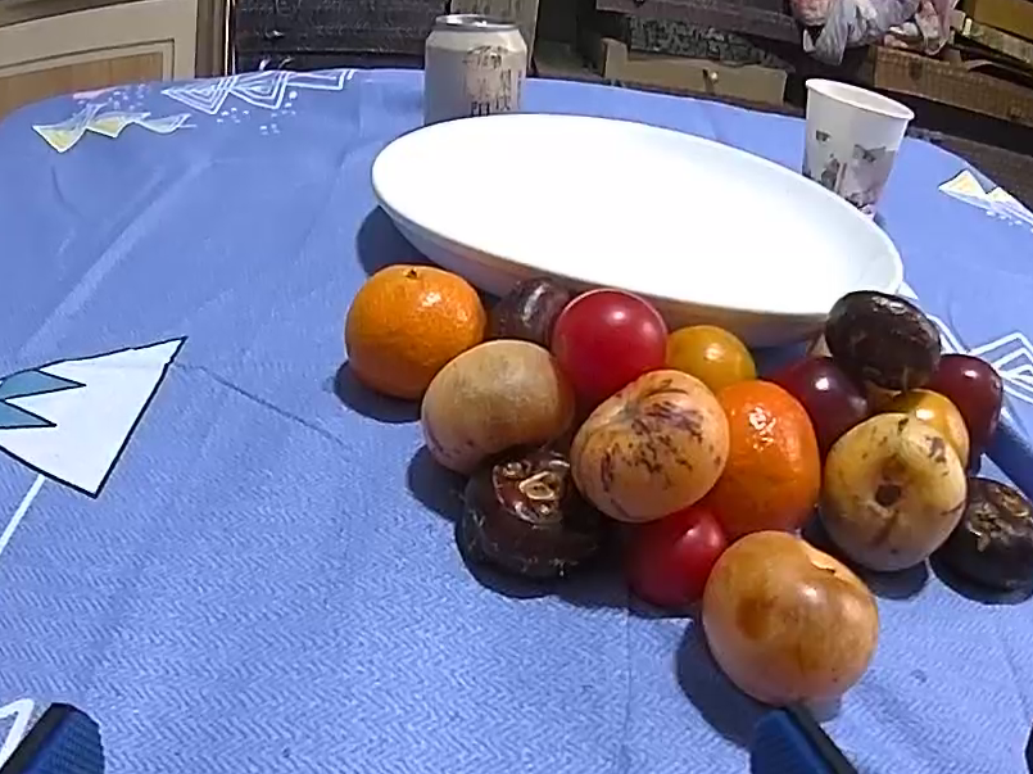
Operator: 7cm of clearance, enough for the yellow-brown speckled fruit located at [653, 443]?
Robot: Yep
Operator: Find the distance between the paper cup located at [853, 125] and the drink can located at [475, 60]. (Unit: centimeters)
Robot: 23.6cm
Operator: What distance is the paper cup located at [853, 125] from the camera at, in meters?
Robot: 0.389m
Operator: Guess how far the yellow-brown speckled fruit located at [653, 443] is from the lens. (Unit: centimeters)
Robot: 17.7cm
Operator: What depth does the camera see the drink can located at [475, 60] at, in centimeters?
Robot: 43.0cm
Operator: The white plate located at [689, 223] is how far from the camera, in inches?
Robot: 15.4in
